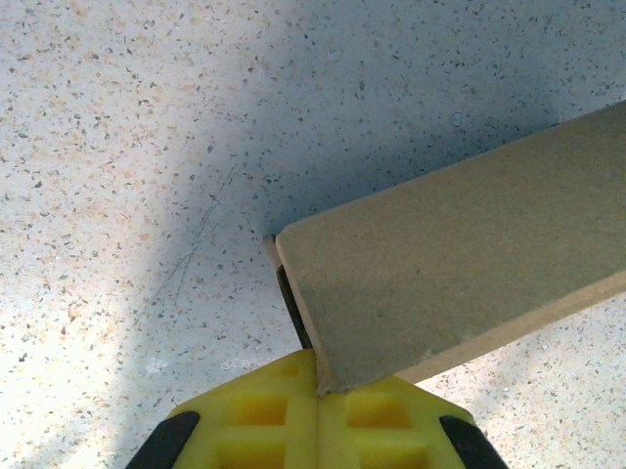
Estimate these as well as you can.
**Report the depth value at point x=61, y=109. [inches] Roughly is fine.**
About 8 in from the camera.

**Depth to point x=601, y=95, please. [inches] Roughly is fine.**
10 in.

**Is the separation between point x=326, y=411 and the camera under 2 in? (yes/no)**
No

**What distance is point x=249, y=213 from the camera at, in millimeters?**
222 mm from the camera.

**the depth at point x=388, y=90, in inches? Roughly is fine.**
Somewhere near 9 in.

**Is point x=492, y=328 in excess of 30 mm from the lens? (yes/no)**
Yes

